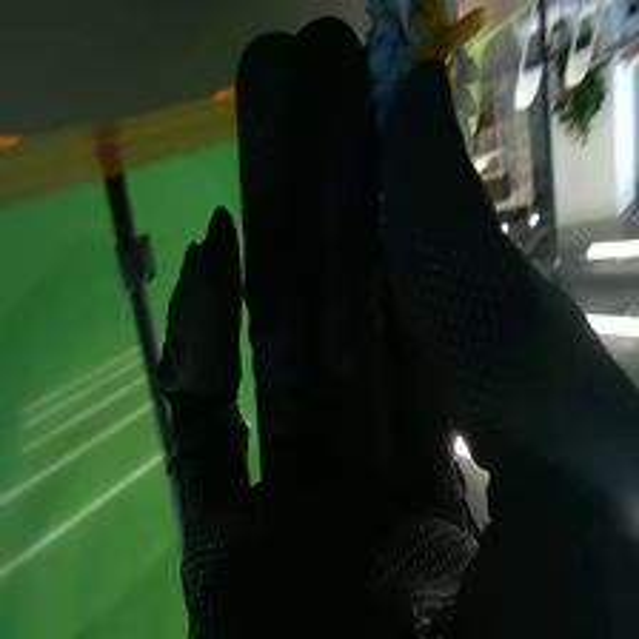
sensor-to-surface at (x=126, y=278) distance	15 inches
the surface at (x=115, y=198) depth estimate	14 inches
camera-to-surface at (x=146, y=323) distance	15 inches
range the surface at (x=146, y=323) to the surface at (x=115, y=198)	3 inches
